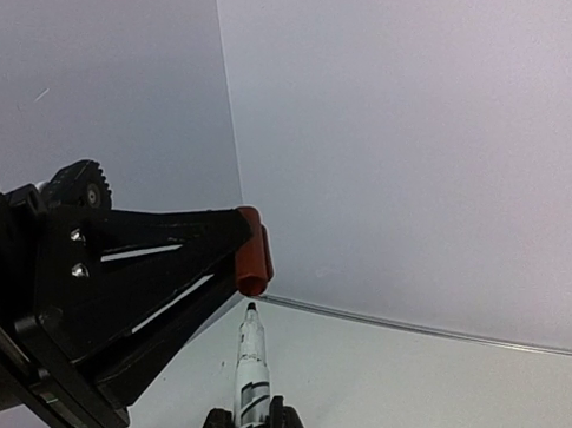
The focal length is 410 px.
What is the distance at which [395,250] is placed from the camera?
0.681m

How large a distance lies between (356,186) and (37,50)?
1.747 feet

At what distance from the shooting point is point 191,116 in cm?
68.7

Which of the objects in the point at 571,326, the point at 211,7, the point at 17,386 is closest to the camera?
the point at 17,386

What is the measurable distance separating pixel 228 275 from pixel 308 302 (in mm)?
695

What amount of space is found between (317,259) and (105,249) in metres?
0.645

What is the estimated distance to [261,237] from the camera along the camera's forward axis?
15.7 centimetres

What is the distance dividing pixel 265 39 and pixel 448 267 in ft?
1.643

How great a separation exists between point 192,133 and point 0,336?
2.059 feet

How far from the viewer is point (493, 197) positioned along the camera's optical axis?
1.856ft

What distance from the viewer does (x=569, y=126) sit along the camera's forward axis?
0.474 m

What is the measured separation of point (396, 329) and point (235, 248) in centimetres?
59.1

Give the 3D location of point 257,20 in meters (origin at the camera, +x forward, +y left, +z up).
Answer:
(0.673, 0.046, 0.346)

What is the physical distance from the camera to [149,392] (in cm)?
56.1

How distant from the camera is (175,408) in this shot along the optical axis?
52.9 cm

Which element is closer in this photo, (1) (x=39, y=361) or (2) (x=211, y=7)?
(1) (x=39, y=361)

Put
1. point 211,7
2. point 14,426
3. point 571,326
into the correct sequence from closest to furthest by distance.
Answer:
point 14,426 < point 571,326 < point 211,7

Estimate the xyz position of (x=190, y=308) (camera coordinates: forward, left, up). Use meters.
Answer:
(0.139, 0.034, -0.034)

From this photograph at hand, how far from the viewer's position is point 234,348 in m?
0.666

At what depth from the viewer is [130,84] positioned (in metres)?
0.562

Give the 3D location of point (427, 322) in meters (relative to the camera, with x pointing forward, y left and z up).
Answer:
(0.687, -0.257, -0.193)

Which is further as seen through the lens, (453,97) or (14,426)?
(453,97)

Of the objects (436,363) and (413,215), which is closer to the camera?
(436,363)
